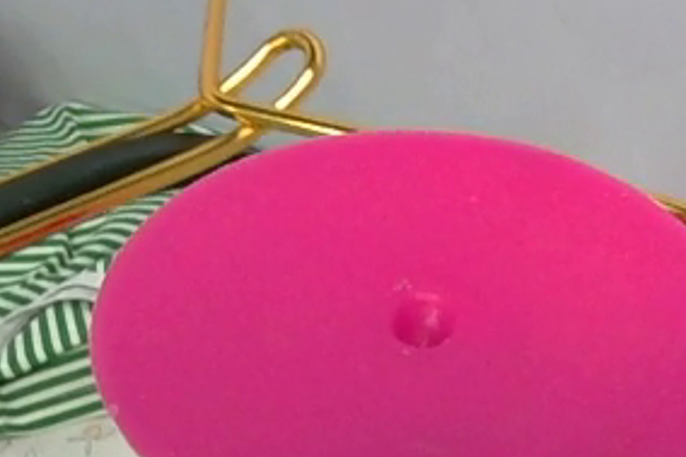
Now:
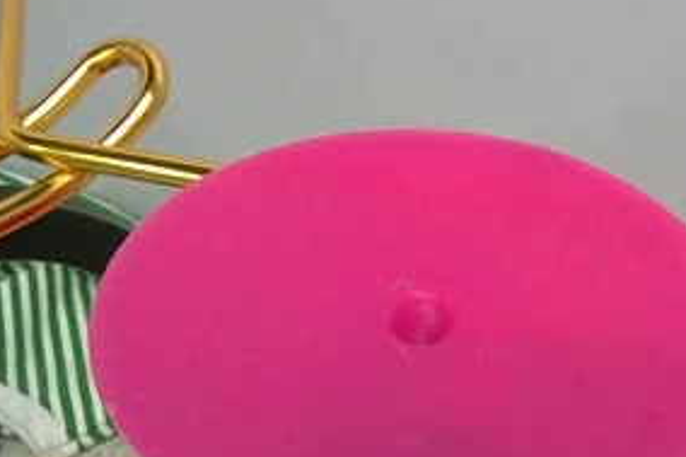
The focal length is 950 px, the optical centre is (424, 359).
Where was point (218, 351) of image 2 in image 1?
moved
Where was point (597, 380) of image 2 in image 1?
moved
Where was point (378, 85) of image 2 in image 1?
[513, 60]
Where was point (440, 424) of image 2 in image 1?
moved
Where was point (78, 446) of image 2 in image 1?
hidden
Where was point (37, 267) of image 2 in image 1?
hidden
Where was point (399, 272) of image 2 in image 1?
moved
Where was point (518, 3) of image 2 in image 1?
out of view
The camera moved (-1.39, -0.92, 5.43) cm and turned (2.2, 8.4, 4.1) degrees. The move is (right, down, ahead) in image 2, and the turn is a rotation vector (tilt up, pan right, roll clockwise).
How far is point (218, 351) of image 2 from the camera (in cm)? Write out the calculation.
Match in image 1: it moved, so can't triangulate
Depth ≈ 10.3 cm
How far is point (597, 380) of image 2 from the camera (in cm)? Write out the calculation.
Match in image 1: it moved, so can't triangulate
Depth ≈ 10.3 cm
